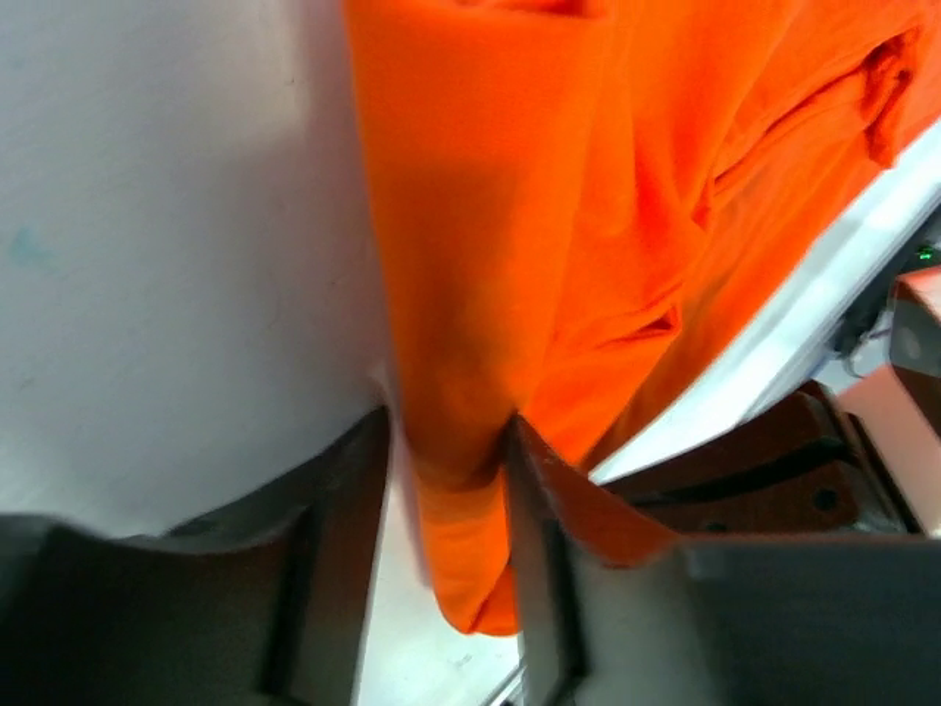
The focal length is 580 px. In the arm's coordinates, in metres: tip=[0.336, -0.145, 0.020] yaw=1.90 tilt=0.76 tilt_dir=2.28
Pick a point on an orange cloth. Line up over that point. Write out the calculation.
Orange cloth: pixel (603, 175)
Spot straight below the gripper: (445, 425)
Offset right in the picture ~ 0.043 m
Offset up in the picture ~ 0.057 m
Picture right, in the arm's axes = (cos(yaw), sin(yaw)) = (cos(1.90), sin(1.90)) = (-0.323, 0.946)
Picture up, in the arm's axes = (-sin(yaw), cos(yaw)) = (-0.946, -0.323)
Move = offset right * picture right + offset up * picture up = 0.043 * (-0.323, 0.946) + 0.057 * (-0.946, -0.323) = (-0.068, 0.022) m
Goal = tip + move = (0.336, -0.145) + (-0.068, 0.022) = (0.268, -0.123) m
Length of the move = sqrt((-0.068)**2 + 0.022**2) = 0.071 m
Lined up already (within 0.02 m)? 0.071 >= 0.02, so no
